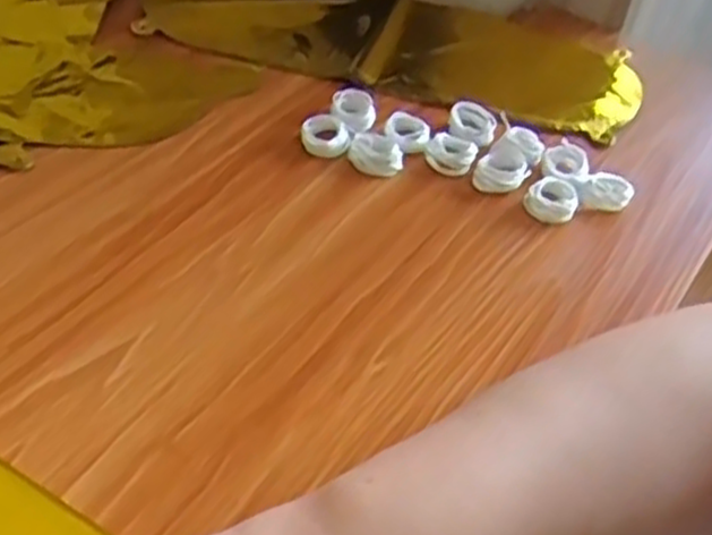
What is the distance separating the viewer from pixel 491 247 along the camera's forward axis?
18.83 inches

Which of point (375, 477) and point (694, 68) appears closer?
point (375, 477)

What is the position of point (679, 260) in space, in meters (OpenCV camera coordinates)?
(0.190, -0.004, 0.519)

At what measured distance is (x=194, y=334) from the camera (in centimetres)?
42.2

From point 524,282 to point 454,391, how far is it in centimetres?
8.6

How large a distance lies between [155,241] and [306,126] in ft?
0.414

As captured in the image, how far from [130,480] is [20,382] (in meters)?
0.076

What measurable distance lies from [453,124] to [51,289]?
10.54 inches

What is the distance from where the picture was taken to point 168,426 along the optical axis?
380mm

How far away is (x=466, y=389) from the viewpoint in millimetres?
416

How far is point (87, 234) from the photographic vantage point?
46.6cm

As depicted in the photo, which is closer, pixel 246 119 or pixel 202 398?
pixel 202 398

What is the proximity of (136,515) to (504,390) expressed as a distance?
154 millimetres

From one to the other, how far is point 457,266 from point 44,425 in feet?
0.719

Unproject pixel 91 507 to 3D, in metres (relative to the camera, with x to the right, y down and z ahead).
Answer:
(-0.106, 0.096, 0.350)

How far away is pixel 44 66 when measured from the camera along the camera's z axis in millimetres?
575

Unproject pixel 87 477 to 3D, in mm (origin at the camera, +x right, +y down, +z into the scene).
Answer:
(-111, 87, 360)

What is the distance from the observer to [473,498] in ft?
1.024

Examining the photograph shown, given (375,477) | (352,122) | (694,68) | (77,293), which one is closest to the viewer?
(375,477)

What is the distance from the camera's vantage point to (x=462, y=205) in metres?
0.506

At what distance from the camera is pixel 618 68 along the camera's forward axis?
25.25 inches

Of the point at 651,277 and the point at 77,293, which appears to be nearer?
the point at 77,293

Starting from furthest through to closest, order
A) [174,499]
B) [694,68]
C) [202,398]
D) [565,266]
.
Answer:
[694,68] > [565,266] > [202,398] > [174,499]
